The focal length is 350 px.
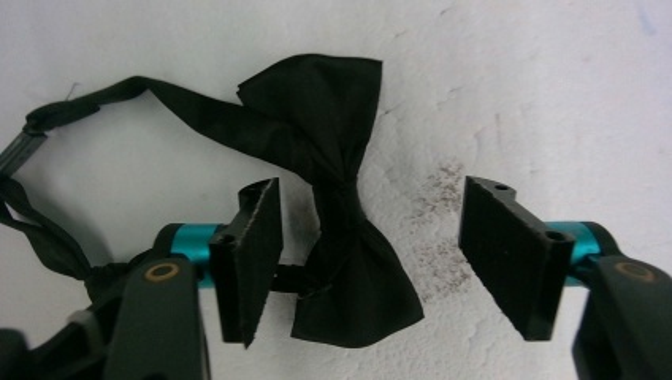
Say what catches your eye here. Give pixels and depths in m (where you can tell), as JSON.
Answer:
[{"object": "white sheet", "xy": [555, 95], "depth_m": 0.134}, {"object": "black bow tie", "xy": [338, 214]}]

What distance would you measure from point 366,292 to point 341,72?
75mm

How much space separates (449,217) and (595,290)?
71 mm

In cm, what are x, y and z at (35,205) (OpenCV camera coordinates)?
(-10.1, 0.5, 11.5)

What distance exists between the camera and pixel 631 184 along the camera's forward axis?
14.1 centimetres

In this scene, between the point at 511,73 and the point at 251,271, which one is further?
the point at 511,73

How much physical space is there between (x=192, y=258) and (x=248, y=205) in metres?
0.017

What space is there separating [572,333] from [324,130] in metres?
0.134

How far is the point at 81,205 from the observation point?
117mm

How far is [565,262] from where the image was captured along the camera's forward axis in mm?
67

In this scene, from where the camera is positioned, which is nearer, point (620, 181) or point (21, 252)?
point (21, 252)

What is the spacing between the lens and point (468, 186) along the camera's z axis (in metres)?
0.098

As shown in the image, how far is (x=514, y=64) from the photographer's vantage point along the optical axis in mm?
131

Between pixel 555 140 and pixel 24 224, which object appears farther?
pixel 555 140

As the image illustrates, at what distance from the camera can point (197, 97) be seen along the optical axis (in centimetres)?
11.0

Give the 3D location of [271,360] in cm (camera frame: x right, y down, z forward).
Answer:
(-2.4, 6.5, 12.9)

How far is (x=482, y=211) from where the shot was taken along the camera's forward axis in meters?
0.091

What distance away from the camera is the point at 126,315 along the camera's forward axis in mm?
52
